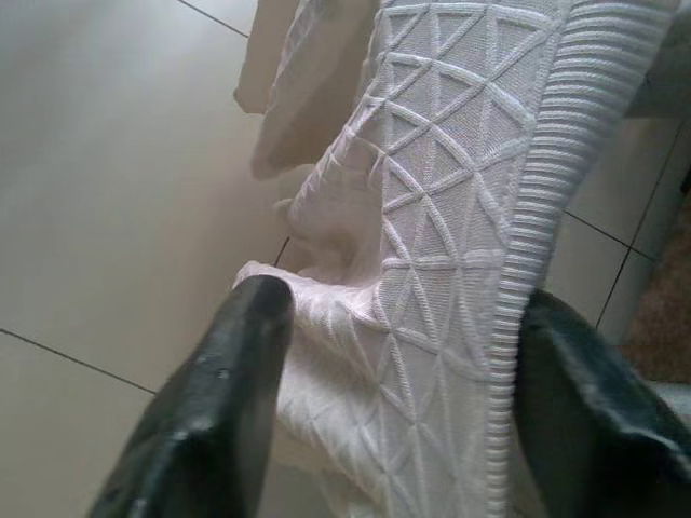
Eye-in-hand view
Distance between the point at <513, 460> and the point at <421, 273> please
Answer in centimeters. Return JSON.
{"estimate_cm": 4.1}
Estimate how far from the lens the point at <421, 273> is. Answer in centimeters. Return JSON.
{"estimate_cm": 9.8}
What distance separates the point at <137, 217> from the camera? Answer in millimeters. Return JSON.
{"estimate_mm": 616}
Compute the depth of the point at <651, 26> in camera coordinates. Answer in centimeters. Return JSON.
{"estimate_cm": 7.4}
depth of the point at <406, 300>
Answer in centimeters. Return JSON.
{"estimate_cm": 10.1}
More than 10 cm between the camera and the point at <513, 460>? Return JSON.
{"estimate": false}
